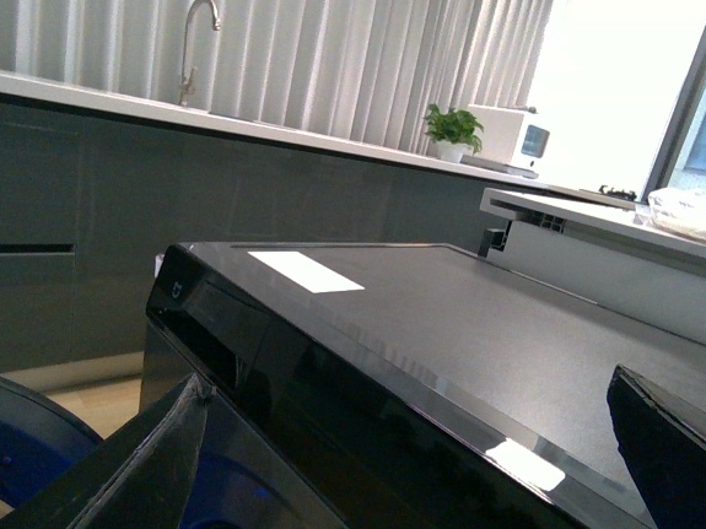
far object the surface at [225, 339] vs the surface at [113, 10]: surface at [113, 10]
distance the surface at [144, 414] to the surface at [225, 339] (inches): 13.6
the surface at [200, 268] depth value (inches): 18.2
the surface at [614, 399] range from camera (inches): 3.8
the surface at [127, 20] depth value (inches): 67.5
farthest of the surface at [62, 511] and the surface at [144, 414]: surface at [144, 414]
